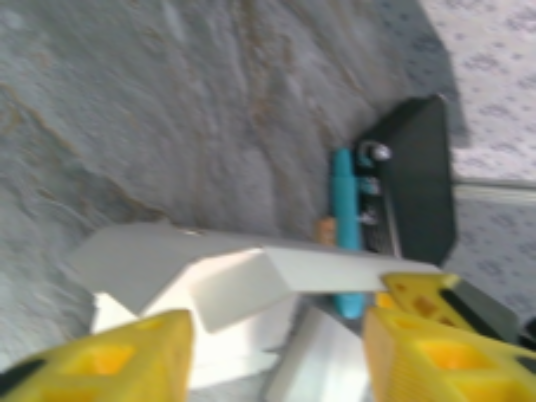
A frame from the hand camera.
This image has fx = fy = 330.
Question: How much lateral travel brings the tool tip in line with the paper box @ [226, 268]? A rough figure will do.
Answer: Left by 2 cm

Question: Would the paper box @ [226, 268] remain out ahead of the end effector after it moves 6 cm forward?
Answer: No

